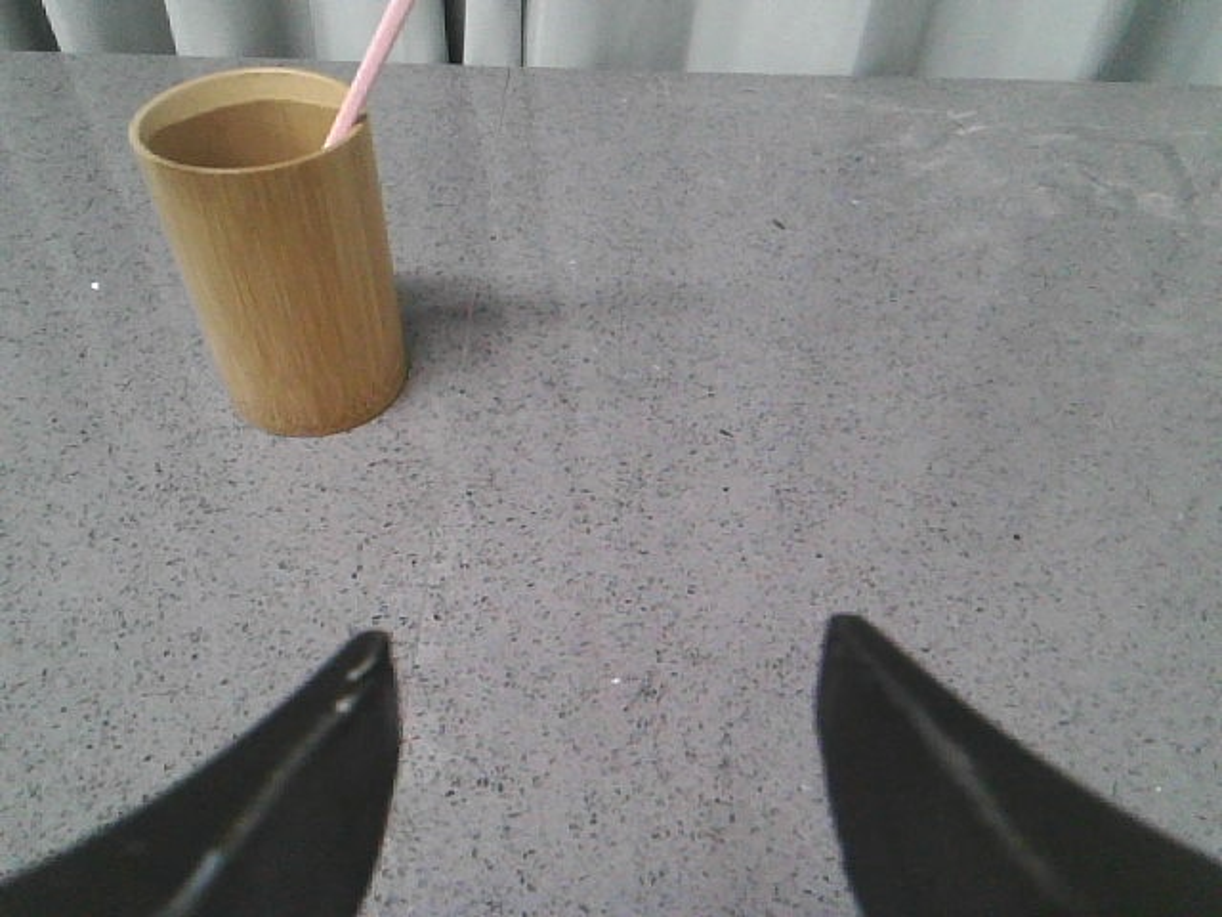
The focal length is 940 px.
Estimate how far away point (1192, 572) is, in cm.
37.1
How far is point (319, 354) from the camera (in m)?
0.376
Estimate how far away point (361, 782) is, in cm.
10.1
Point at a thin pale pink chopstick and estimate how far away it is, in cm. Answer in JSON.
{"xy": [358, 94], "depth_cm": 33.5}
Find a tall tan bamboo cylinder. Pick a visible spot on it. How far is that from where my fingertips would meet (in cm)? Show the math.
Where the fingertips would meet: at (629, 694), depth ≈ 11.7 cm
Tall tan bamboo cylinder: at (273, 220), depth ≈ 32.9 cm
Ahead = object depth − fingertip depth = 32.9 − 11.7 = 21.2 cm
Right of the fingertips ≈ -11.8 cm
Down from the fingertips ≈ -10.7 cm
Distance = √(ahead² + right² + down²) = √(21.2² + (-11.8)² + (-10.7)²) = 26.5 cm
